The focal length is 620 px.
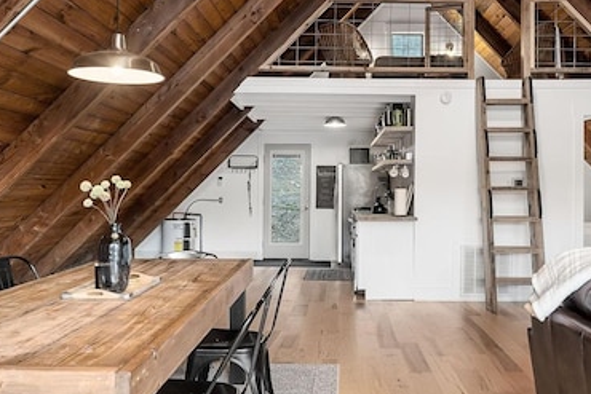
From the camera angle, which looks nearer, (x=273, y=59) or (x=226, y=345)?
(x=226, y=345)

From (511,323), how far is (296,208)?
19.0 feet

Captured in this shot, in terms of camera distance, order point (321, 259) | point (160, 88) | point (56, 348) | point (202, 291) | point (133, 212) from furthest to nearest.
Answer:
point (321, 259) > point (133, 212) > point (160, 88) > point (202, 291) > point (56, 348)

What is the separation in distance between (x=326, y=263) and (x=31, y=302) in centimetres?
793

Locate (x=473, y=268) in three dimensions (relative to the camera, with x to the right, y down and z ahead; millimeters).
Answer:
(1865, 750, 6343)

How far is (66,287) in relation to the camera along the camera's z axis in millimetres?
2663

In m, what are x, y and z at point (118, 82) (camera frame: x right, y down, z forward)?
(-0.74, -0.48, 2.73)

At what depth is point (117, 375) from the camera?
4.41 feet

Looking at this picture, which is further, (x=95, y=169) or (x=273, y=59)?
(x=273, y=59)

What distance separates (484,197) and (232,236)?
5281 mm

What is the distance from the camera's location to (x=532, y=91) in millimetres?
6360

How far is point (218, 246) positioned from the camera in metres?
10.5

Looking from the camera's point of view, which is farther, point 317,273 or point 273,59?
point 317,273

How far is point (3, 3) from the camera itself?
8.12 feet

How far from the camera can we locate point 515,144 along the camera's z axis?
21.1 feet

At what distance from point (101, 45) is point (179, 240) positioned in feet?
18.5

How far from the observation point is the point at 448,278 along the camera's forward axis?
6.36 meters

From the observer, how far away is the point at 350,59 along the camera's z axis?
6.80 meters

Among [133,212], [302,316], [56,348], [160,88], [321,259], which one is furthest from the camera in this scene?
[321,259]

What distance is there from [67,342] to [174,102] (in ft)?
10.7

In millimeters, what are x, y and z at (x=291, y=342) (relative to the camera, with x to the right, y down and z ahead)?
(-28, 1087, 4589)

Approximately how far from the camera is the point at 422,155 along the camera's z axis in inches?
254

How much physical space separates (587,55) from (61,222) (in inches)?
243
